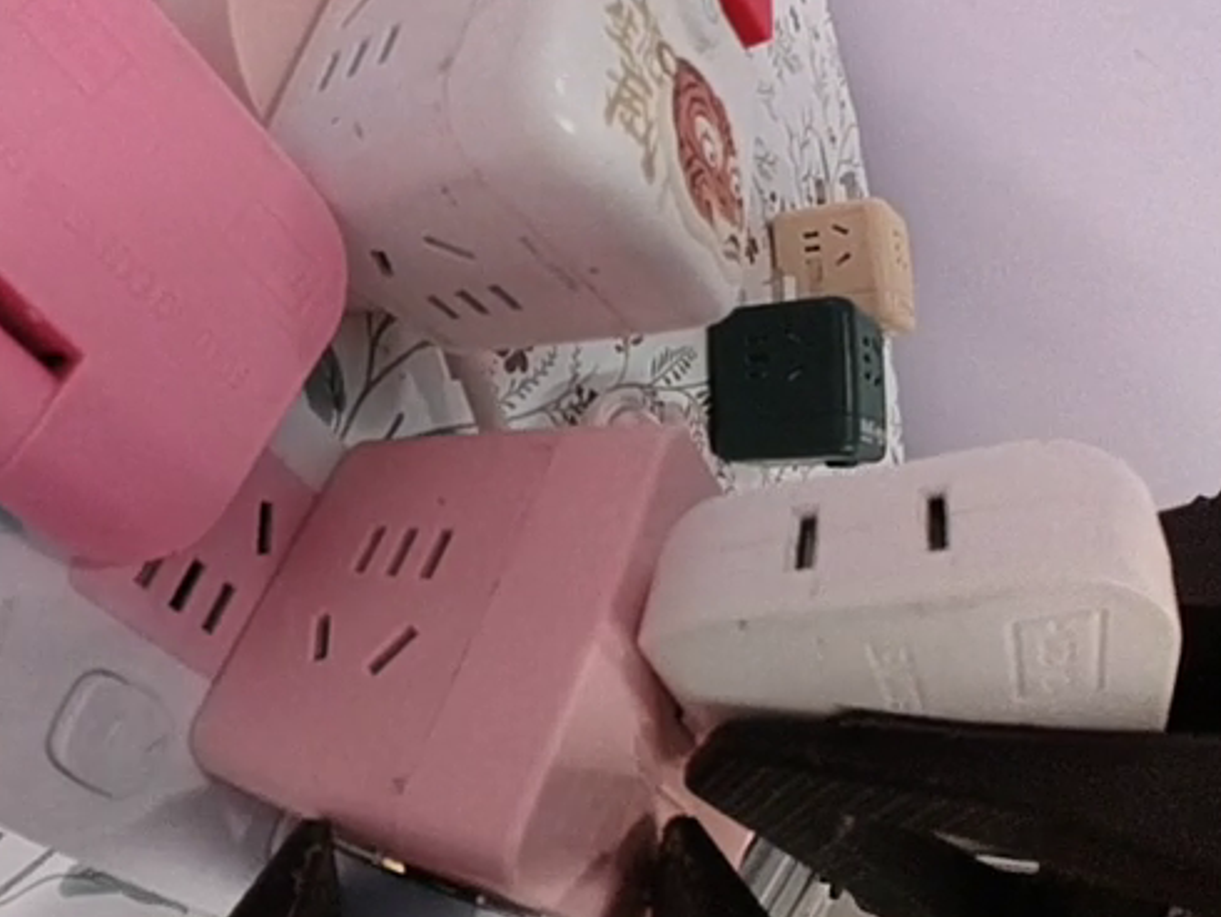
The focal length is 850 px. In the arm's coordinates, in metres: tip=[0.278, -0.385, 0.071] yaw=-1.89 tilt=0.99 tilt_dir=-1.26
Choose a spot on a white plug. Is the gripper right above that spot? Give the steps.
White plug: pixel (990, 584)
Going straight down, the gripper lands at: (496, 863)
Error right in the image ≈ -0.001 m
Error up in the image ≈ 0.037 m
Image right, in the arm's axes = (cos(yaw), sin(yaw)) = (cos(-1.89), sin(-1.89)) = (-0.314, -0.949)
Image up, in the arm's axes = (-sin(yaw), cos(yaw)) = (0.949, -0.314)
Move = error right × image right + error up × image up = -0.001 × (-0.314, -0.949) + 0.037 × (0.949, -0.314) = (0.035, -0.011) m
Target = tip + move = (0.278, -0.385) + (0.035, -0.011) = (0.313, -0.396) m
Distance to move = √(0.035² + (-0.011)²) = 0.037 m
Lined up (within 0.02 m)? 0.037 ≥ 0.02, so no
